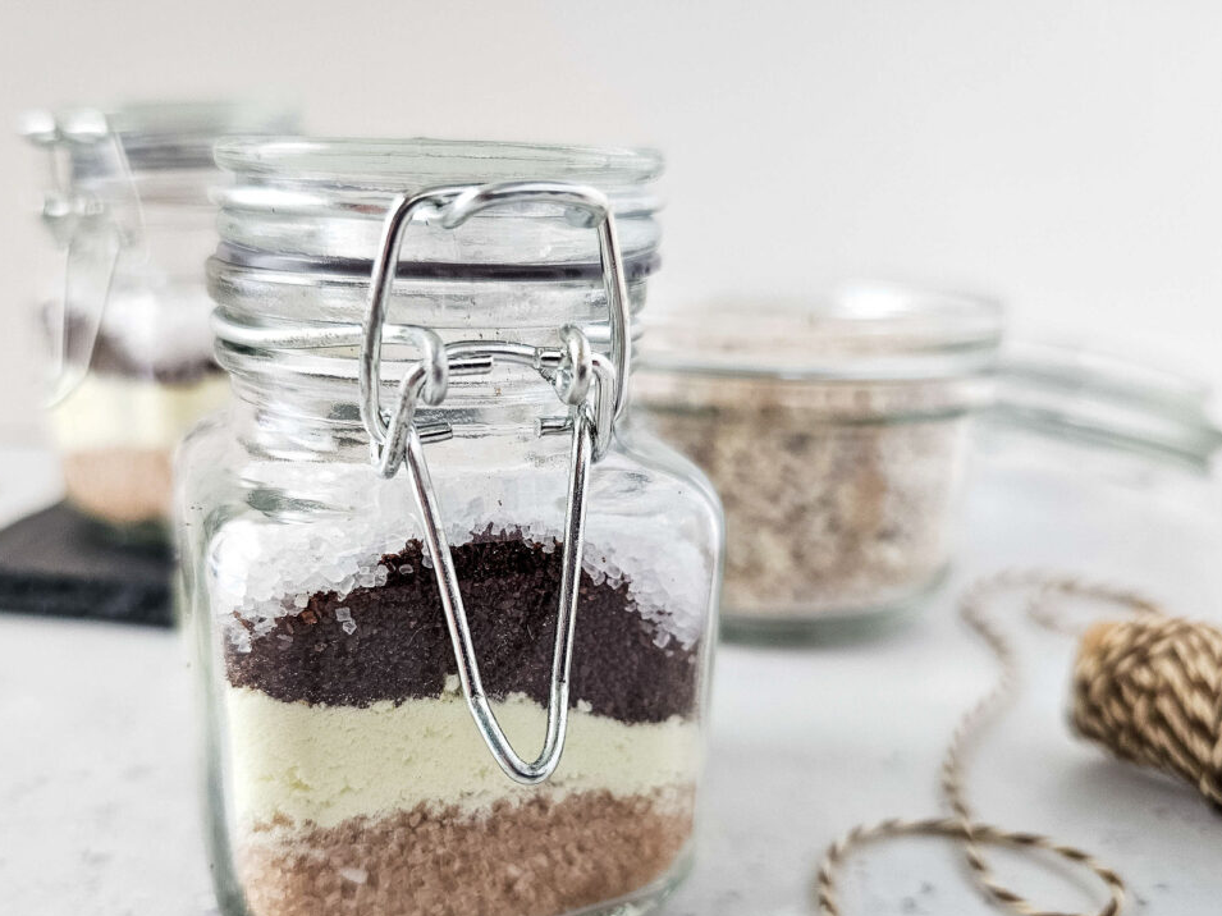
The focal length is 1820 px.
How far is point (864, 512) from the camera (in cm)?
29.0
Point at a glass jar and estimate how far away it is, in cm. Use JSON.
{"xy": [443, 558], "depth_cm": 18.8}
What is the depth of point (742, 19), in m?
0.41
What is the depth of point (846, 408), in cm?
28.4
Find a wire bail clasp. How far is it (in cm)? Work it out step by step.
Position in the image: (567, 379)
Endpoints: (489, 186), (516, 781)
Size in pixels = √((516 - 489)² + (781 - 186)²) = 596 px
Physical size ≈ 6.1 cm
Depth = focal length · physical size / size in pixels = 1820 · 6.1 / 596 = 18.6 cm
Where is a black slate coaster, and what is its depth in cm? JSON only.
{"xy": [54, 571], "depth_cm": 31.3}
